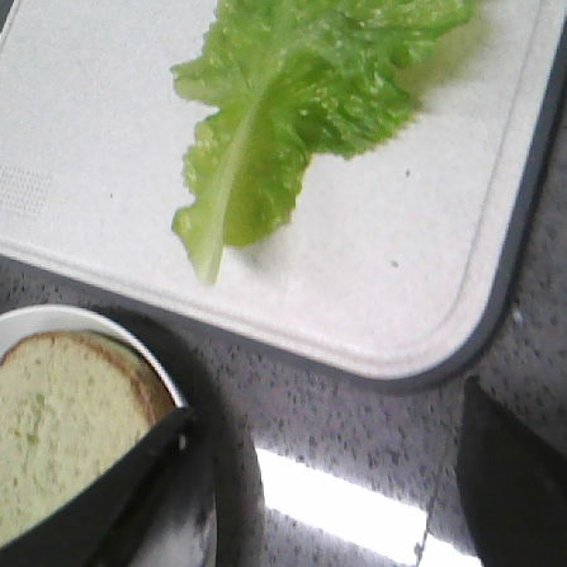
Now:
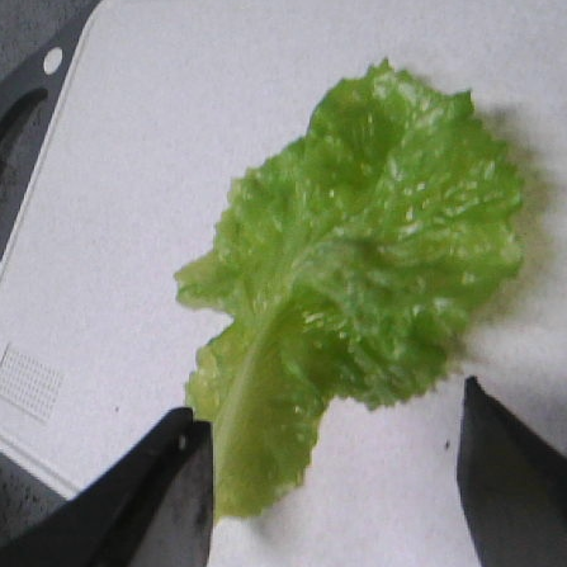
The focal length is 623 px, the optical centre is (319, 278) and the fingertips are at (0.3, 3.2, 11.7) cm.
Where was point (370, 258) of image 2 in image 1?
[353, 26]
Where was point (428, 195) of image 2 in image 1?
out of view
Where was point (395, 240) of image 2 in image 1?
[372, 16]
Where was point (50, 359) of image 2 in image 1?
[37, 166]
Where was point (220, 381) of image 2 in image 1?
[216, 149]
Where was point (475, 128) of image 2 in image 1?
out of view
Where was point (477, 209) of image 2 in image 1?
out of view
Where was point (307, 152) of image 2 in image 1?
out of view
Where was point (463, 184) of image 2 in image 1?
out of view
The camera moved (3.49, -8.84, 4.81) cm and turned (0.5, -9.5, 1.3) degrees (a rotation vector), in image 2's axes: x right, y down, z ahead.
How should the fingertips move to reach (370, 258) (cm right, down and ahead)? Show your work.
Same point in image 1: (353, 26)
Lens distortion: small
Without the rotation = (353, 26) rotated by (-0.5, 9.5, -1.3) degrees = (452, 25)
Parallax in y = 25 − 258 = -233 px
Pixels from centre = 25 − 278 = -253 px
Depth = (focal length × move down − pixels from centre × move ahead) ÷ parallax = (623 × (-8.84) − (-253) × 4.81) ÷ (-233) = (-5507.32 − (-1216.93)) ÷ (-233) = -4290.39 ÷ (-233) = 18.4 cm
Right of the camera = (x − centre x) × depth ÷ focal length = (370 − 319) × 18.4 ÷ 623 = 1.5 cm
Down from the camera = (y − centre y) × depth ÷ focal length = (258 − 278) × 18.4 ÷ 623 = -0.6 cm
From the fingertips = (right, down, depth) − fingertips = (1.5, -0.6, 18.4) − (0.3, 3.2, 11.7) = (1.2, -3.8, 6.7) cm
Between the fingers? no
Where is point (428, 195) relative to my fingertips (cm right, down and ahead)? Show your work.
Same point in image 1: out of view, so can't triangulate
Estimated depth ≈ 18.0 cm
Right of the camera = (x − centre x) × depth ÷ focal length = (428 − 319) × 18.0 ÷ 623 = 3.1 cm
Down from the camera = (y − centre y) × depth ÷ focal length = (195 − 278) × 18.0 ÷ 623 = -2.4 cm
From the fingertips = (right, down, depth) − fingertips = (3.1, -2.4, 18.0) − (0.3, 3.2, 11.7) = (2.8, -5.6, 6.3) cm
Between the fingers? no
